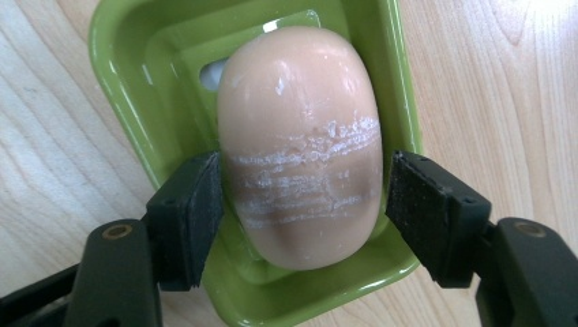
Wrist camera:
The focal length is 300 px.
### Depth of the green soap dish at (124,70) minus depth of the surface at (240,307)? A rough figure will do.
Just about -3 centimetres.

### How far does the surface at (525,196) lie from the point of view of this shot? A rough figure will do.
The surface at (525,196) sits about 17 centimetres away.

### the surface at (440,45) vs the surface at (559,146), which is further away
The surface at (559,146) lies farther out.

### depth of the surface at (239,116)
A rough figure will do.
8 centimetres or so.

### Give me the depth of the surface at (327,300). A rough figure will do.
Roughly 12 centimetres.

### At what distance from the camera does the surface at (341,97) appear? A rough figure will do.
About 8 centimetres.

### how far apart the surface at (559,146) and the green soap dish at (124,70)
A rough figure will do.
About 22 centimetres.

